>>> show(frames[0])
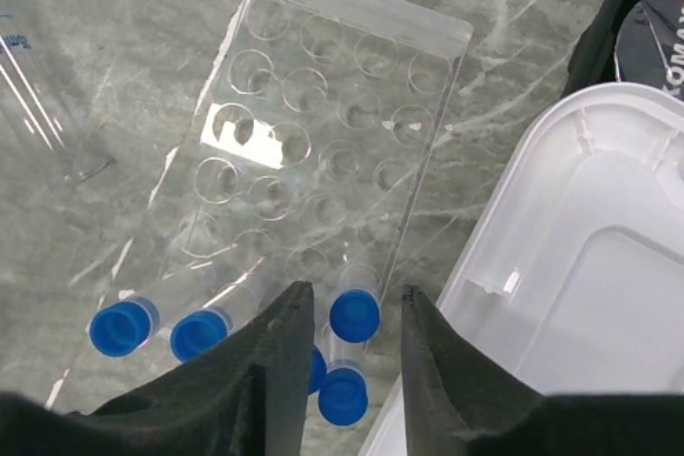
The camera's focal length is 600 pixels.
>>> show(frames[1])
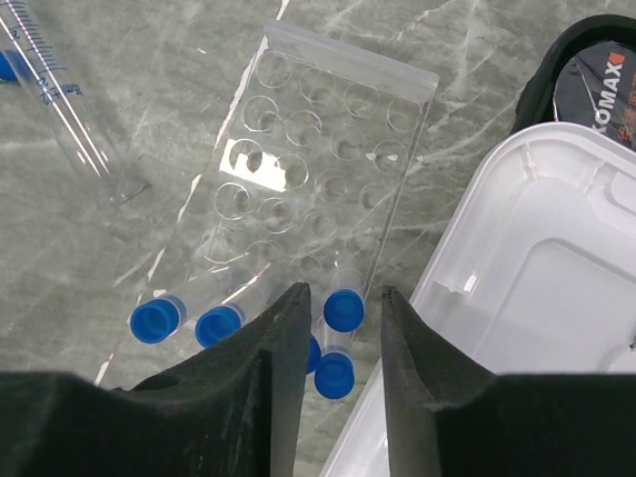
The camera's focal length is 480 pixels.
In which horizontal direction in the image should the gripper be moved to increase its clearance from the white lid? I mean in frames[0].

Left.

